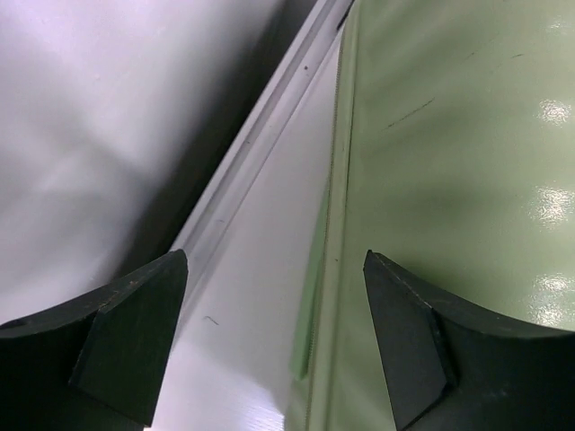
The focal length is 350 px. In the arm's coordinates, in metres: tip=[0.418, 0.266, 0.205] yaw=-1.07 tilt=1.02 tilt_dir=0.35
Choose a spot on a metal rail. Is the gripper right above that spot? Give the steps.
Metal rail: at (261, 153)
Where the gripper would land: (235, 260)
Gap right in the picture ≈ 0.026 m
Gap up in the picture ≈ 0.108 m
Picture right, in the arm's axes = (cos(yaw), sin(yaw)) = (cos(-1.07), sin(-1.07)) = (0.480, -0.877)
Picture up, in the arm's axes = (-sin(yaw), cos(yaw)) = (0.877, 0.480)
Move = gap right × picture right + gap up × picture up = 0.026 × (0.480, -0.877) + 0.108 × (0.877, 0.480) = (0.107, 0.029) m
New position = tip + move = (0.418, 0.266) + (0.107, 0.029) = (0.525, 0.295) m
Length of the move = √(0.107² + 0.029²) = 0.111 m
Lined up (within 0.02 m)? 0.111 ≥ 0.02, so no
